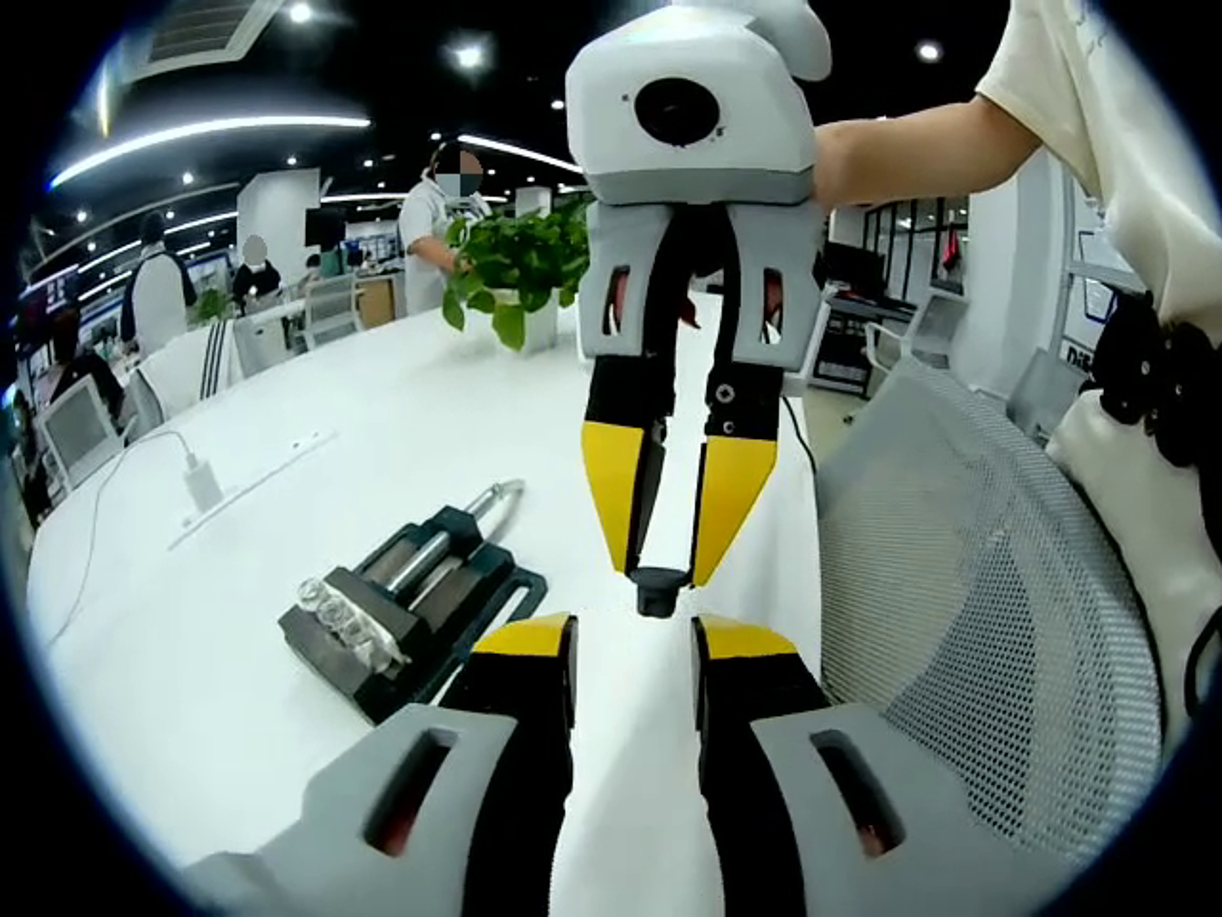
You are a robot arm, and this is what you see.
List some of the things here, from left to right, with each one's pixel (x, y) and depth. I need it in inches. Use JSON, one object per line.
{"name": "white power strip", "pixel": [314, 440], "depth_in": 16.6}
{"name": "gray mesh chair", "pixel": [329, 312], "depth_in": 93.8}
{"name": "green potted plant", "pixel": [516, 272], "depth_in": 25.5}
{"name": "gray mesh chair", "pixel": [932, 327], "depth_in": 61.0}

